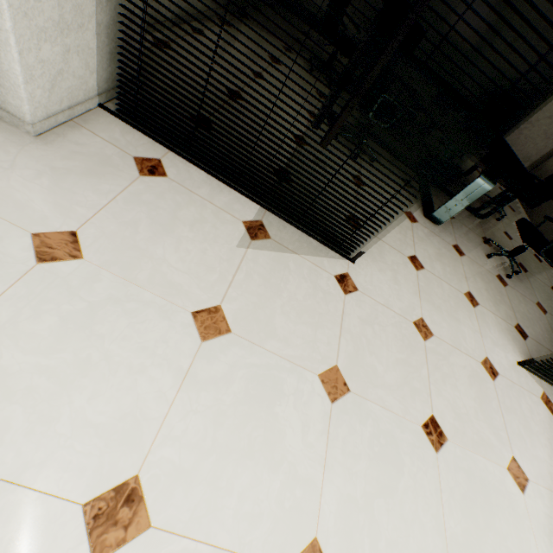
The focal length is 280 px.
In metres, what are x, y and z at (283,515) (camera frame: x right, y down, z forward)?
(0.03, 0.95, 1.10)

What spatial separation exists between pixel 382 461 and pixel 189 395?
1046 mm

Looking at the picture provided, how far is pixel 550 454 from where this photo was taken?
6.91ft

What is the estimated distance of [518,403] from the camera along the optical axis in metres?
2.26

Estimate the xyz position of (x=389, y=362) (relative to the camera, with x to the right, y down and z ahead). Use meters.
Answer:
(0.74, 0.56, 1.80)

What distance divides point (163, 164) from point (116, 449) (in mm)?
1549

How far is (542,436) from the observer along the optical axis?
7.13 ft

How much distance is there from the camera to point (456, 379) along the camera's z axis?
2.04 m

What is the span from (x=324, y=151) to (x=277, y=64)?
1.68 m

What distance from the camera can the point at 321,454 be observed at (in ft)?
4.24

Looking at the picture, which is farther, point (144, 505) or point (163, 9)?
point (163, 9)

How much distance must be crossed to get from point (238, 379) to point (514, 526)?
73.1 inches

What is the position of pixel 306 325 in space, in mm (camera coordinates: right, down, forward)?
(177, 290, 1640)

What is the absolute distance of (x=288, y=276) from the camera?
1.77 m

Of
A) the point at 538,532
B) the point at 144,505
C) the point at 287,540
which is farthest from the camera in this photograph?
the point at 538,532

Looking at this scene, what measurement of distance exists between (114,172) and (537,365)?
3983 mm

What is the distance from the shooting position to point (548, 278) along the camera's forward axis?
440cm

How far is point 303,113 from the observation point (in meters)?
3.21

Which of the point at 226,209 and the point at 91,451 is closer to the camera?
the point at 91,451

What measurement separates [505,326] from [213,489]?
10.5ft

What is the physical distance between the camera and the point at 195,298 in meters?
1.40

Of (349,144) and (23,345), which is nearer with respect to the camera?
(23,345)

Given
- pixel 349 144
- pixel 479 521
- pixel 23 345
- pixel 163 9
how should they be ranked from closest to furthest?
pixel 23 345
pixel 479 521
pixel 163 9
pixel 349 144
